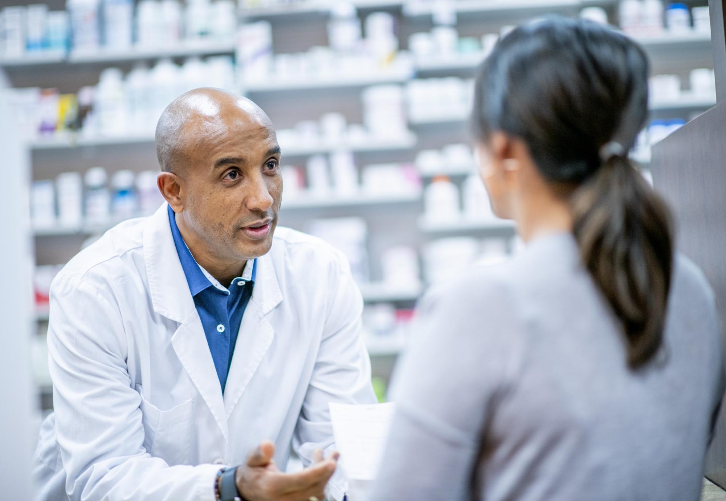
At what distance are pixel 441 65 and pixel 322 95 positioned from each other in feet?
2.27

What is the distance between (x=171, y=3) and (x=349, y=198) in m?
1.42

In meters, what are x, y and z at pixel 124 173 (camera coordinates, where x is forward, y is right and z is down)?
(3.45, -1.27, -0.41)

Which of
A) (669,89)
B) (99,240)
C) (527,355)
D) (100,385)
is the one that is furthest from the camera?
(669,89)

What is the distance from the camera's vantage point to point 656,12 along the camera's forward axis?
3.21m

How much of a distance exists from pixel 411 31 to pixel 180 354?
2742 mm

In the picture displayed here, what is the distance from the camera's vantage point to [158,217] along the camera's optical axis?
4.88 ft

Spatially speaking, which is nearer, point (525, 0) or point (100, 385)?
point (100, 385)

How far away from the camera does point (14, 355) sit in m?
0.48

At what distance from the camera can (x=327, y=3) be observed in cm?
339

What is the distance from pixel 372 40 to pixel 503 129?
2.87m

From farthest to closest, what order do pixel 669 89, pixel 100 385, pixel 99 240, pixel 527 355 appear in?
pixel 669 89 > pixel 99 240 > pixel 100 385 > pixel 527 355

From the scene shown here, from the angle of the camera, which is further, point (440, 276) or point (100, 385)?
point (440, 276)

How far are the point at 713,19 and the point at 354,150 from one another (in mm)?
2348

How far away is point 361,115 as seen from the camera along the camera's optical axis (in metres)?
3.63

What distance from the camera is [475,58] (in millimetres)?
3275

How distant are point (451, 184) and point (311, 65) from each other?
0.97 meters

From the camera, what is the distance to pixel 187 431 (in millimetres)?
1316

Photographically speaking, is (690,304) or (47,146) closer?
(690,304)

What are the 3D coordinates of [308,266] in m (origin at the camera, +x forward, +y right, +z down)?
(1.55, -0.13, 0.04)

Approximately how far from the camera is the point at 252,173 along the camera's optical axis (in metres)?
1.40

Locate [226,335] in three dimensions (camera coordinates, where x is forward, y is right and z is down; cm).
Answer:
(140, -30, 18)

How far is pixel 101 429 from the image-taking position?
120 cm
